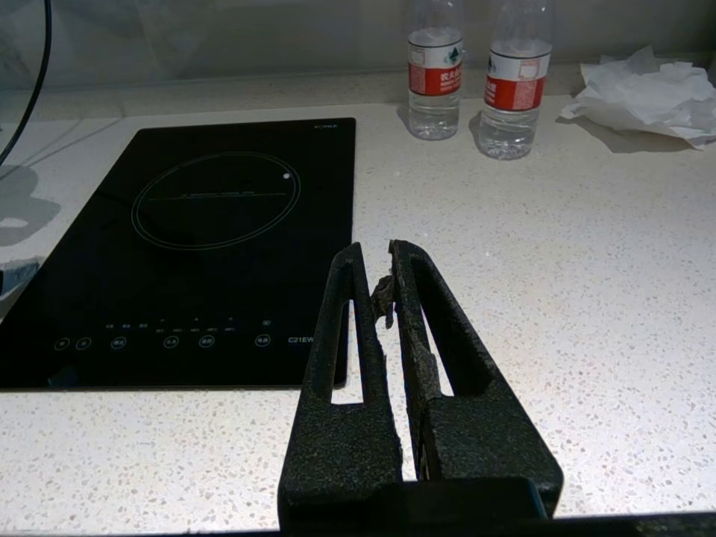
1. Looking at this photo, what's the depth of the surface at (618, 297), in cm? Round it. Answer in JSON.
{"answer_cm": 41}
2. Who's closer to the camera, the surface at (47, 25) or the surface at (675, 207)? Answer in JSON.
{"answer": "surface at (675, 207)"}
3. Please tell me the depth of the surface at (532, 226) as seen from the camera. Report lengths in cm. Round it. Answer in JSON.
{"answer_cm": 48}
